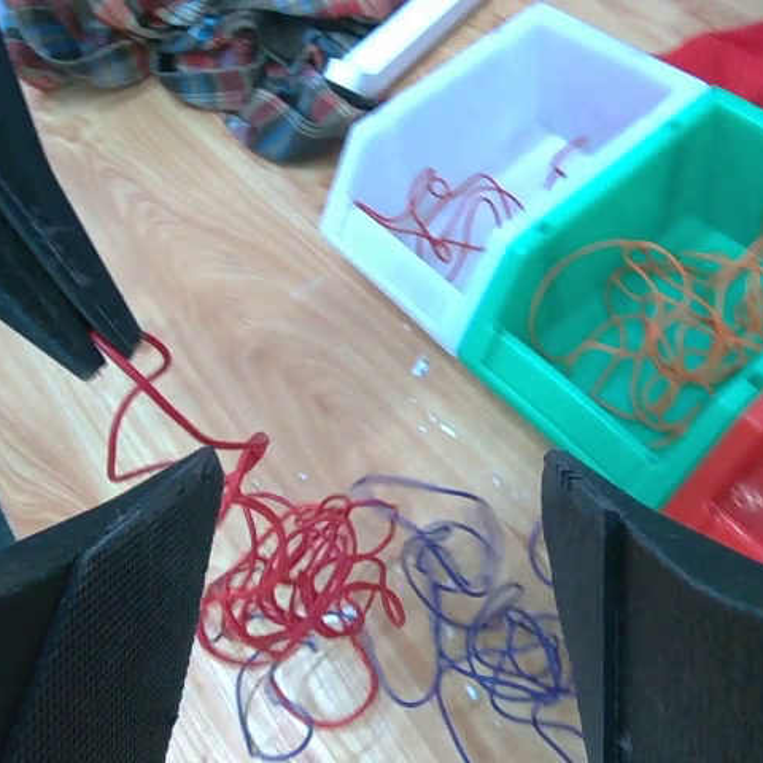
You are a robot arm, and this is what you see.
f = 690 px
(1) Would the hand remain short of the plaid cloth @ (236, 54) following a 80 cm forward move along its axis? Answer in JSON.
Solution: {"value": false}
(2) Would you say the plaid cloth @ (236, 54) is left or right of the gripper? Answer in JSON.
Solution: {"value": "left"}
